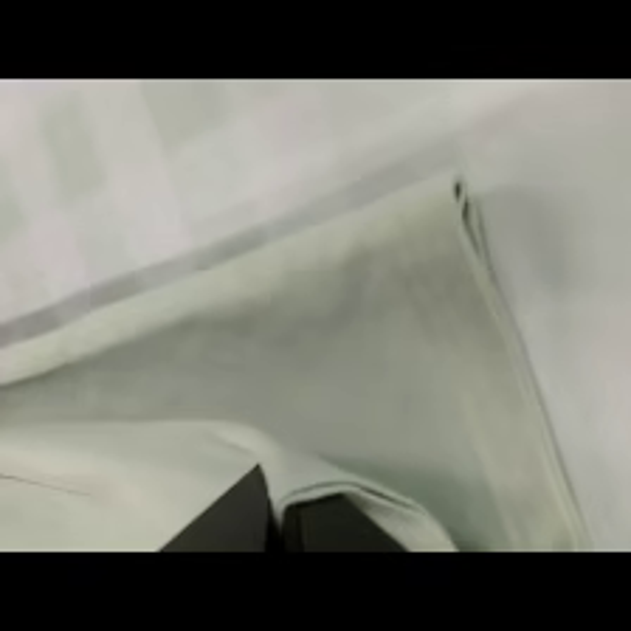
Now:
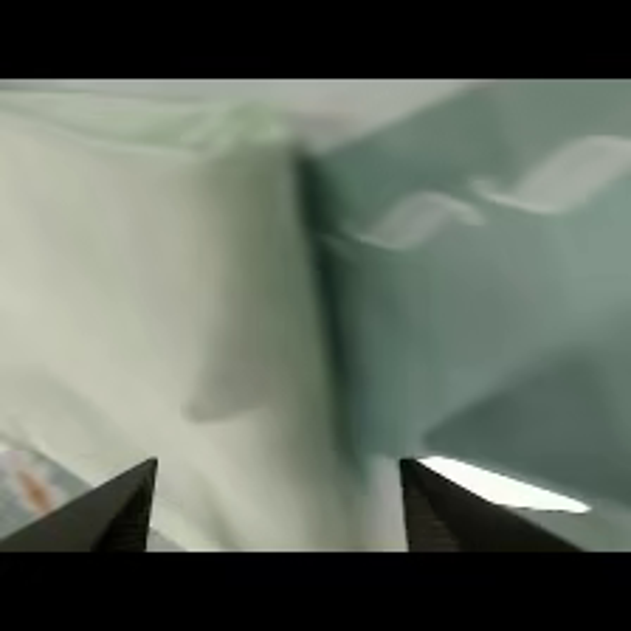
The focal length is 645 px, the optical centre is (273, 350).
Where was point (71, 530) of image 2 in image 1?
on the gripper
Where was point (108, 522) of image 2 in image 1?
on the gripper
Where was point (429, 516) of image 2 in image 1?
on the gripper
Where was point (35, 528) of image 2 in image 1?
on the gripper
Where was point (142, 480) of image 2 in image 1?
on the gripper
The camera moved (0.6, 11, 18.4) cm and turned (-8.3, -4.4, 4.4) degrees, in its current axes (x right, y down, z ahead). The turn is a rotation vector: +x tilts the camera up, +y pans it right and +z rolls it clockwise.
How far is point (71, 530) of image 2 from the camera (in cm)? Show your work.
In image 1: it moves with the camera, so can't triangulate
Depth ≈ 14.0 cm
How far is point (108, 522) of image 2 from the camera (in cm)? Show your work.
In image 1: it moves with the camera, so can't triangulate
Depth ≈ 14.9 cm
